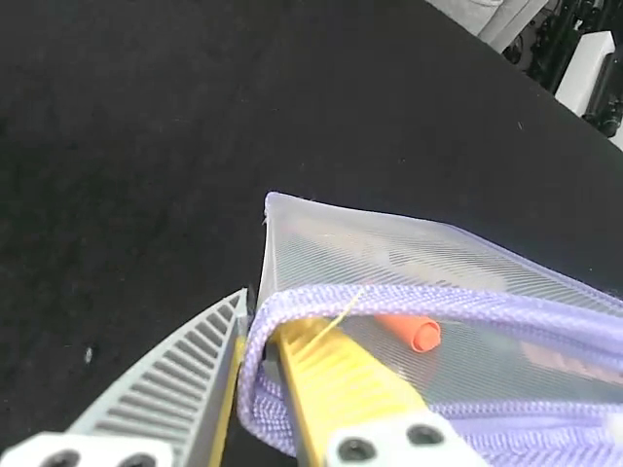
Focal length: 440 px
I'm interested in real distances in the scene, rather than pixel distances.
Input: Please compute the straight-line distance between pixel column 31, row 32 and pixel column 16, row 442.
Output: Approximately 9.3in.
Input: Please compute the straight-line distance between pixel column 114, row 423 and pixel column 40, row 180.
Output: Approximately 8.8in.
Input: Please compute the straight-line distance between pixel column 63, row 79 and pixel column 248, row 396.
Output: Approximately 9.4in.
